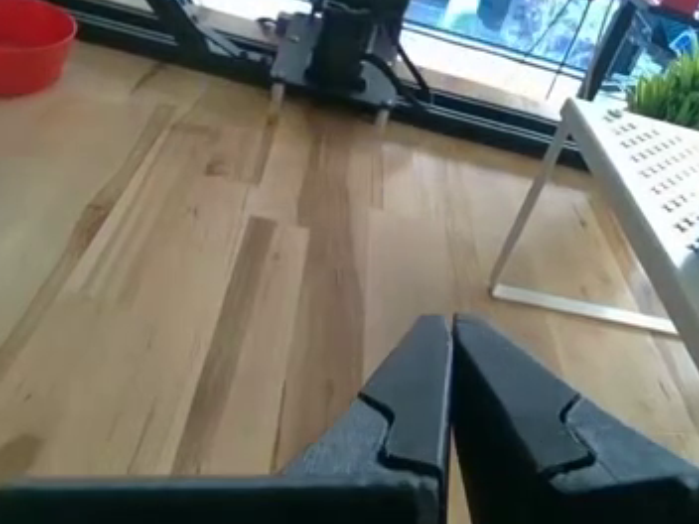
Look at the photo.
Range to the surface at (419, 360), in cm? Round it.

9 centimetres

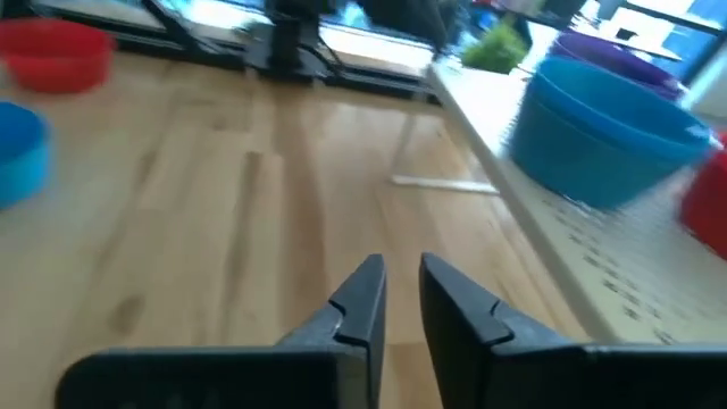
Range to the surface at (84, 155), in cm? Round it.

37 centimetres

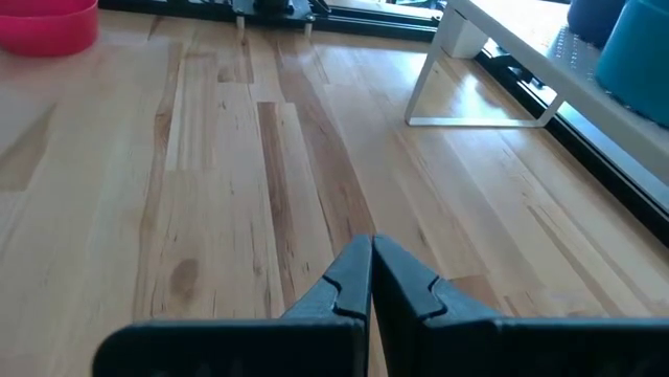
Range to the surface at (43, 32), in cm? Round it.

36 centimetres

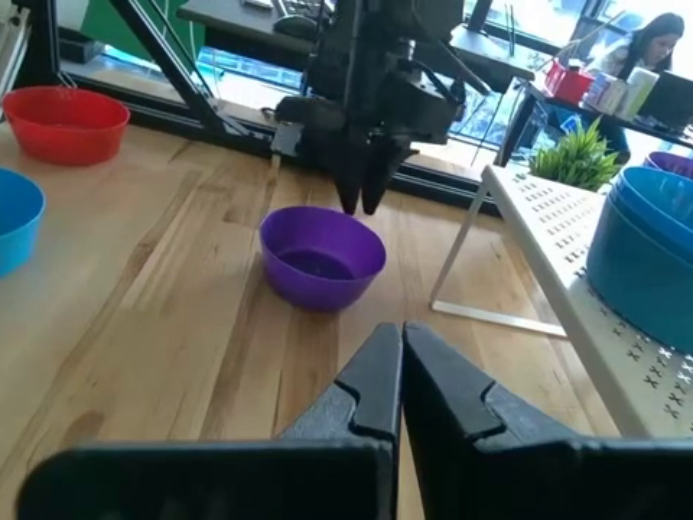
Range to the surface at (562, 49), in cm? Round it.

324 centimetres

